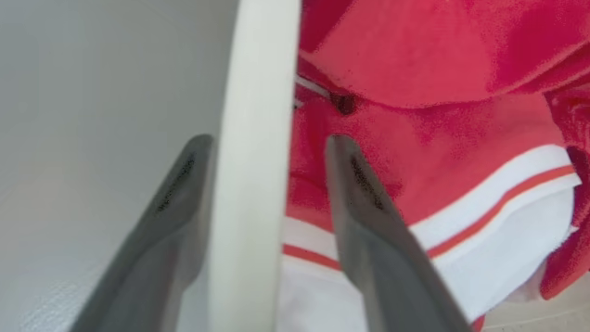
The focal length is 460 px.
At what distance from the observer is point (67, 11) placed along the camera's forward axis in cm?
20.1

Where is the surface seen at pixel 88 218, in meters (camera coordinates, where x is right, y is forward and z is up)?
(-0.101, 0.216, -0.026)

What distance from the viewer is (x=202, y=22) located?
0.217 m

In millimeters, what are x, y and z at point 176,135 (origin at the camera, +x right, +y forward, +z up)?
(-59, 221, 15)

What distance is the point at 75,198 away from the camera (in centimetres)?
21.4

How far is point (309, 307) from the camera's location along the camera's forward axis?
0.132 m

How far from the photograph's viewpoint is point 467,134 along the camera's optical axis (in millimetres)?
131

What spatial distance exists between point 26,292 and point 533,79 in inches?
8.94

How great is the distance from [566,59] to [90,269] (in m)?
0.213

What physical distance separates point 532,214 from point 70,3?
0.206m

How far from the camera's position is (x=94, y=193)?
0.708 feet

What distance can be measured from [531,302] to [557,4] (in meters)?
0.157

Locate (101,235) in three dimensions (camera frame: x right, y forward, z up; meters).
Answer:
(-0.095, 0.219, -0.034)

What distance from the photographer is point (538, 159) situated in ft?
0.441

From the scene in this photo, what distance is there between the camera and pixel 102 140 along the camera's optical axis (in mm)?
214

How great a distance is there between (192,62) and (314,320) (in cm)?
13.9

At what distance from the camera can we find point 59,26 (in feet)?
0.659

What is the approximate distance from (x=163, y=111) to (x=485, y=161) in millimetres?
149
